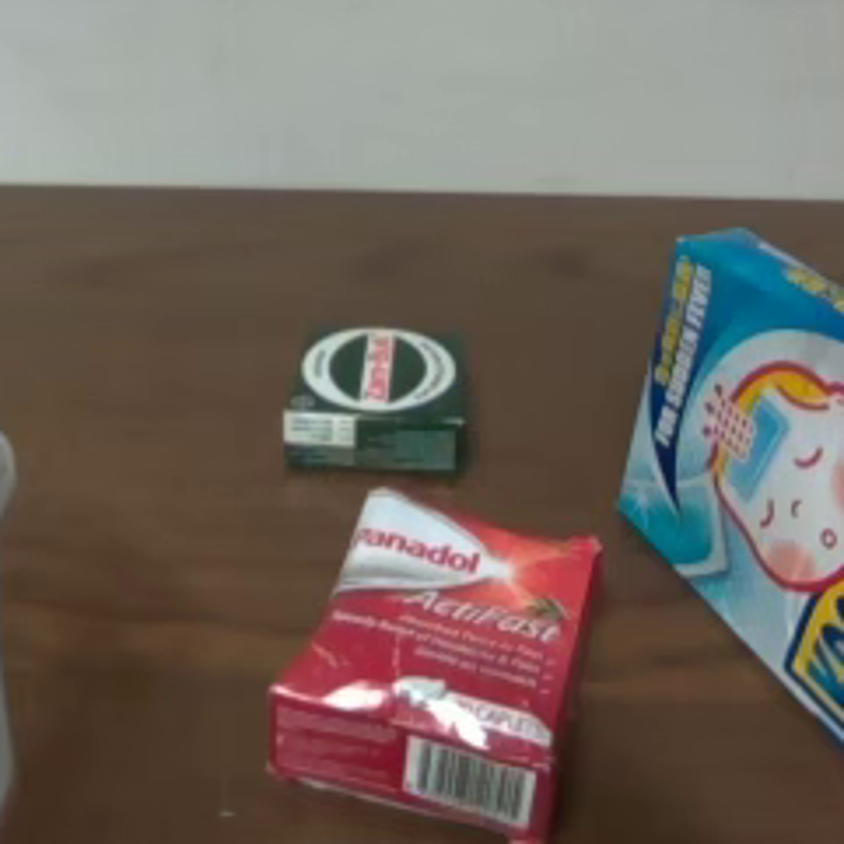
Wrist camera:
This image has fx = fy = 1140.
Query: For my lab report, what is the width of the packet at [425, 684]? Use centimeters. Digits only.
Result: 6.3
